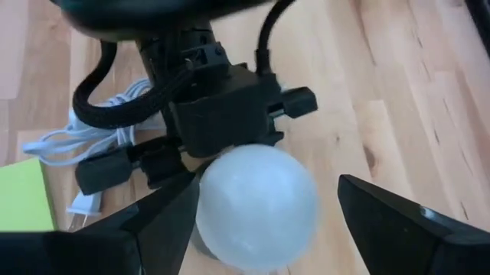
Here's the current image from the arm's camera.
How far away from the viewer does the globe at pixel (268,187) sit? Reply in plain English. In camera coordinates, the globe at pixel (268,187) has a depth of 11.5 cm.
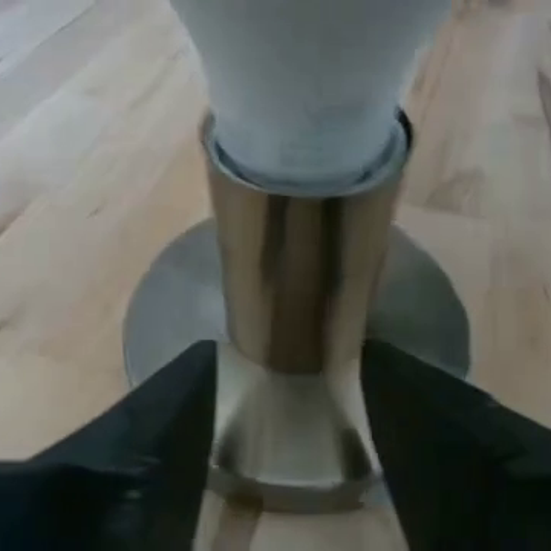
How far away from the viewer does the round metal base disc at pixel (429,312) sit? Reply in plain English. In camera coordinates, the round metal base disc at pixel (429,312) has a depth of 14.9 cm.
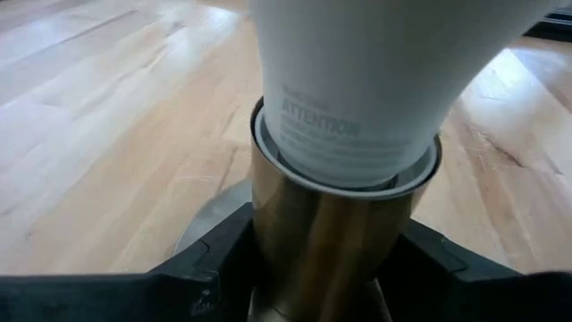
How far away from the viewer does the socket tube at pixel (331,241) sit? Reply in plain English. In camera coordinates, the socket tube at pixel (331,241) has a depth of 6.3 cm.
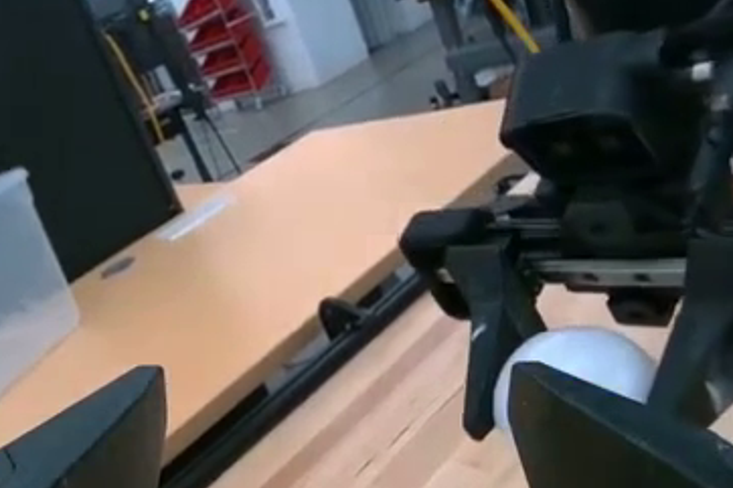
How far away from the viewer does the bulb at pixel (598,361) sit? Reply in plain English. In camera coordinates, the bulb at pixel (598,361) has a depth of 22.3 cm.
